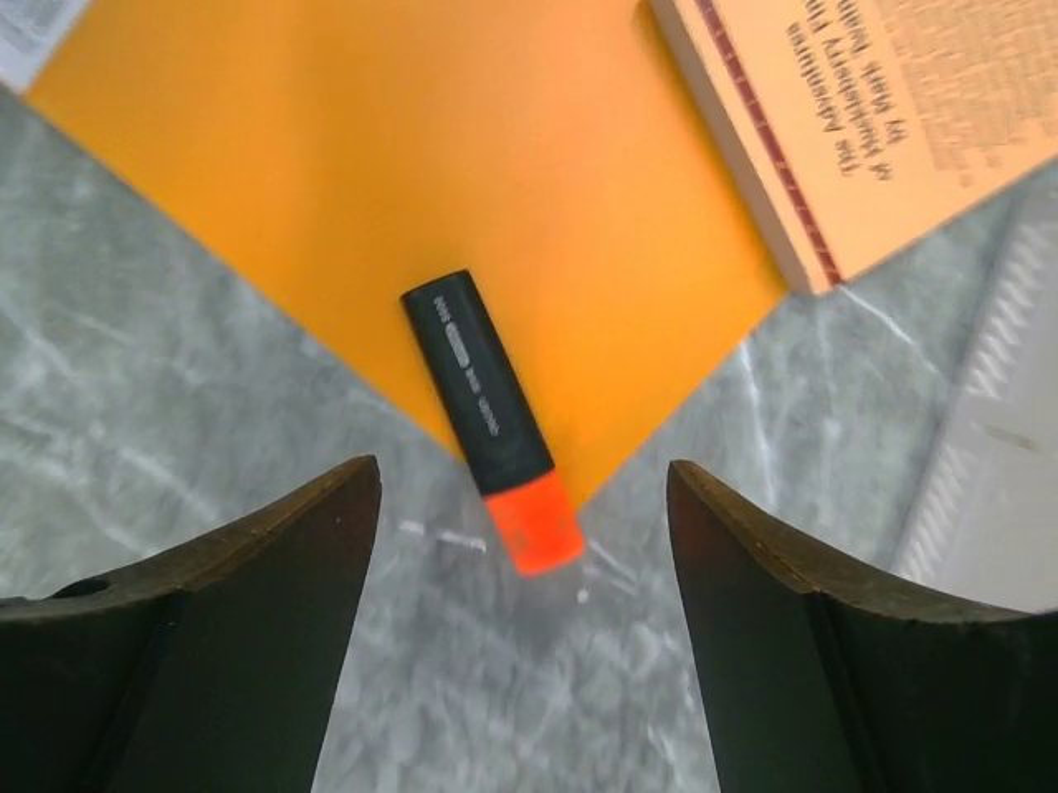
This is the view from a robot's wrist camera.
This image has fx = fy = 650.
Question: Seen from the camera, does reaching the tan book seen at (868,119) from its right put the hand between the orange folder seen at (357,149) and the tan book seen at (868,119)?
Answer: No

Question: Treated as a south-up map, would the black orange-capped marker seen at (498,433) lie to the south of the orange folder seen at (357,149)?
Answer: No

Question: If the tan book seen at (868,119) were knocked straight sideways toward the closer of the photo's left and right edges, which edge would it head for, right or left?
Answer: Right

Question: Moving your eyes downward from the top of the picture, which do you hit first: the black orange-capped marker seen at (498,433) or the tan book seen at (868,119)?
Answer: The tan book

